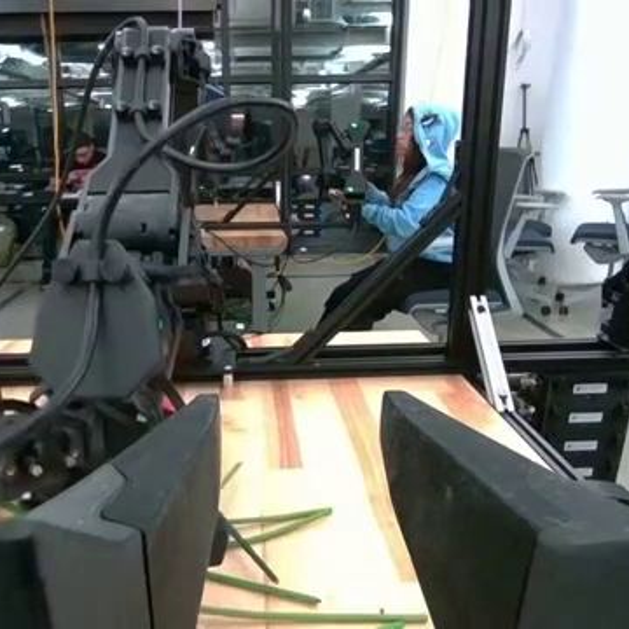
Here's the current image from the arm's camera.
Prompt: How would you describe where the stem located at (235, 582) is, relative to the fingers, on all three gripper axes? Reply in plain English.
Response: 2.5 centimeters left, 25.5 centimeters down and 21.5 centimeters forward to reach the stem located at (235, 582).

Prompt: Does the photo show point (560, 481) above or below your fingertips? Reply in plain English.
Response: In the photo, point (560, 481) is below the fingertips.

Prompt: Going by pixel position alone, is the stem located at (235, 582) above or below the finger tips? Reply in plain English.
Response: The stem located at (235, 582) appears below the finger tips in the photo.

